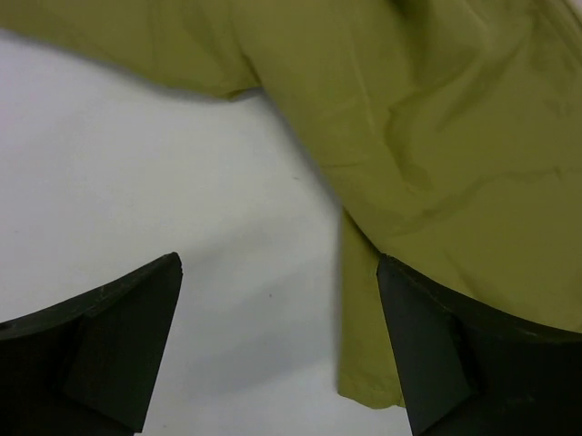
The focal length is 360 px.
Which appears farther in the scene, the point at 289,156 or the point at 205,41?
the point at 289,156

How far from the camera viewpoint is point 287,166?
0.267 metres

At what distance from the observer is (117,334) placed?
0.096 m

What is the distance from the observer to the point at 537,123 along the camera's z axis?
23.6 centimetres

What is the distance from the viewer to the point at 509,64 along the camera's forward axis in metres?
0.233

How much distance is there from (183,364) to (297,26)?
266 millimetres

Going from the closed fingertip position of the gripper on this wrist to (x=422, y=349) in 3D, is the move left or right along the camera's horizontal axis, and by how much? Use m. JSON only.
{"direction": "right", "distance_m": 0.042}

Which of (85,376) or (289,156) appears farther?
(289,156)

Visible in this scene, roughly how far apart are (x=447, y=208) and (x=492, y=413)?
0.180m

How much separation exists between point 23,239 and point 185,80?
195 millimetres

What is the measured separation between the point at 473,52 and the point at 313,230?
15.5 centimetres

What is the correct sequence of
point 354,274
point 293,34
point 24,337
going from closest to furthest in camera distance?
1. point 24,337
2. point 293,34
3. point 354,274

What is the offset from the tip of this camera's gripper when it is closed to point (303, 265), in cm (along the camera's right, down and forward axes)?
(1.3, 1.7, 12.3)

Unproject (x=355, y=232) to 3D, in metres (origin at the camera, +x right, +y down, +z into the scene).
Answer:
(0.044, 0.010, 0.256)

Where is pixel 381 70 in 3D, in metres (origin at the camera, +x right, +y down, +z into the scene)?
(0.056, -0.095, 0.228)

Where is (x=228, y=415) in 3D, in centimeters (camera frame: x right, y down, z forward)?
(-5.4, 16.2, 29.0)

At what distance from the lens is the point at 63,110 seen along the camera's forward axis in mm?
280

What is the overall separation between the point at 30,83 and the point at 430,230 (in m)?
0.326

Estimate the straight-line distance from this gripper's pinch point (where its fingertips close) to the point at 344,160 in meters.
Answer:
0.108

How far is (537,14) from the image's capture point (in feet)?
0.756

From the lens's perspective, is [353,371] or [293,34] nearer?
[293,34]

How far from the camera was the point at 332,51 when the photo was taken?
223mm

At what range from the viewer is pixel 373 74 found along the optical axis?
227 millimetres

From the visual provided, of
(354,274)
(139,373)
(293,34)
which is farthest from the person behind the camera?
(354,274)

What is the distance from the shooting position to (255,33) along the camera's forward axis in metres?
0.222

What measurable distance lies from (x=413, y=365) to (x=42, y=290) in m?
0.311

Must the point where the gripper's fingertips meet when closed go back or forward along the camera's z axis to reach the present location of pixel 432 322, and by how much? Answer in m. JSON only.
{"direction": "back", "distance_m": 0.058}
